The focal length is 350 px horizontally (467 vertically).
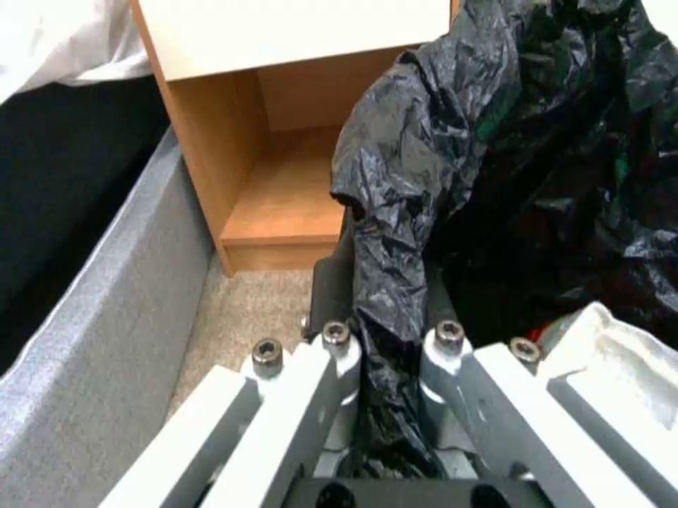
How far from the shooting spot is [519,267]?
220 mm

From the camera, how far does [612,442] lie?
0.07 meters

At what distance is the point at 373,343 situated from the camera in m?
0.10

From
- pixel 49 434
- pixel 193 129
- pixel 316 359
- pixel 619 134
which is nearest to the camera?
pixel 316 359

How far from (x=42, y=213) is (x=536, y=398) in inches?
18.07

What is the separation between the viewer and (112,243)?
422mm

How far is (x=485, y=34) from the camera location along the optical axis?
131 millimetres

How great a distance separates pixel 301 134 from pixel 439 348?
72.5cm

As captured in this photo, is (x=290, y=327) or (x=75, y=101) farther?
(x=290, y=327)

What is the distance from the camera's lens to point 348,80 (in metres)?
0.73

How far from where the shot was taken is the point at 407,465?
0.330ft

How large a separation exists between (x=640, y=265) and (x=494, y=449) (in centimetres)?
18.9

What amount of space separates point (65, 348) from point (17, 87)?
7.15 inches

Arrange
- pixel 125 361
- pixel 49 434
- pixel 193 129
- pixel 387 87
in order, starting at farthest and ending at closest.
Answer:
pixel 193 129, pixel 125 361, pixel 49 434, pixel 387 87

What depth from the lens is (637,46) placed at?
0.507ft

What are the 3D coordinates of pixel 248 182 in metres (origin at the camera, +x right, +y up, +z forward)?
(-0.176, 0.107, 0.681)

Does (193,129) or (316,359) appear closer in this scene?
(316,359)

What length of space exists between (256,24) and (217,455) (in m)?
0.41

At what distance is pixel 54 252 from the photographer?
37.0 centimetres

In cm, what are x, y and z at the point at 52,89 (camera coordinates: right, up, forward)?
(-32.1, 13.9, 38.4)

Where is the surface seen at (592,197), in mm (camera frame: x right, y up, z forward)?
(147, 24, 196)

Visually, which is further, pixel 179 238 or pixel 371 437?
pixel 179 238

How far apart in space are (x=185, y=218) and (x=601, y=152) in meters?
0.53
